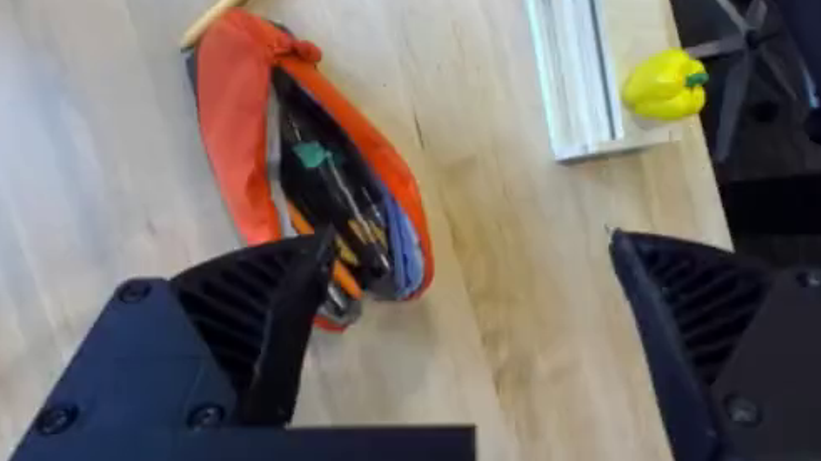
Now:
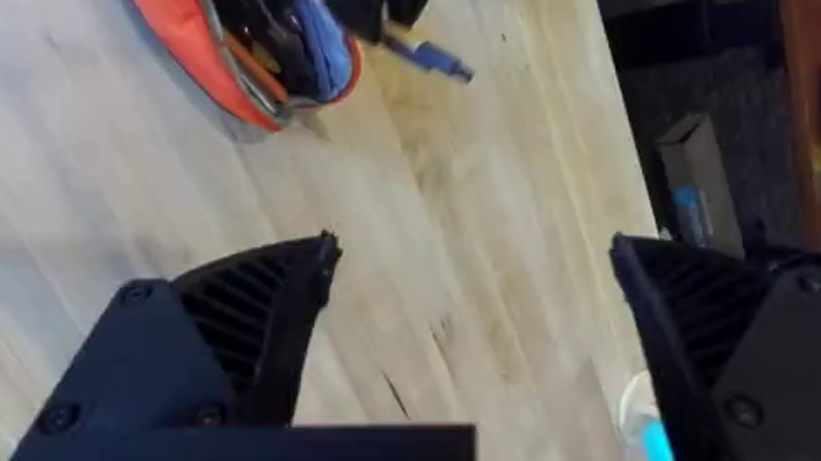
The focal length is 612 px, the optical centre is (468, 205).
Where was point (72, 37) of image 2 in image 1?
[170, 223]
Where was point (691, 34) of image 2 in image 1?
out of view
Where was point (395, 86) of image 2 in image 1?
[481, 278]
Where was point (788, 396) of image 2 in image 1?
on the gripper
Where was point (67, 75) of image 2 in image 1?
[158, 259]
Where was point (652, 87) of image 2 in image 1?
[801, 252]
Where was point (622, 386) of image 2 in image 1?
out of view
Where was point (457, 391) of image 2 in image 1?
out of view
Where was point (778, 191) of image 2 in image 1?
out of view
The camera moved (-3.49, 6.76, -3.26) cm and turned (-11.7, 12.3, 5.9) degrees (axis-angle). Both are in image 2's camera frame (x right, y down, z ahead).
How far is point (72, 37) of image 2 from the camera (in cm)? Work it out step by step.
Same point in image 1: (170, 223)
Lens distortion: small
Corrected for the turn = (170, 223) rotated by (11.7, -12.3, -5.9) degrees = (-22, 133)
Shift in y = 133 − 37 = 96 px
Pixels from centre = 133 − 205 = -72 px
Depth = (focal length × move down − pixels from centre × move ahead) ÷ shift = (612 × 6.76 − (-72) × (-3.26)) ÷ 96 = (4137.12 − 234.72) ÷ 96 = 3902.4 ÷ 96 = 40.6 cm
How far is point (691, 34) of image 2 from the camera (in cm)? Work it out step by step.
Same point in image 1: out of view, so can't triangulate
Depth ≈ 160.1 cm
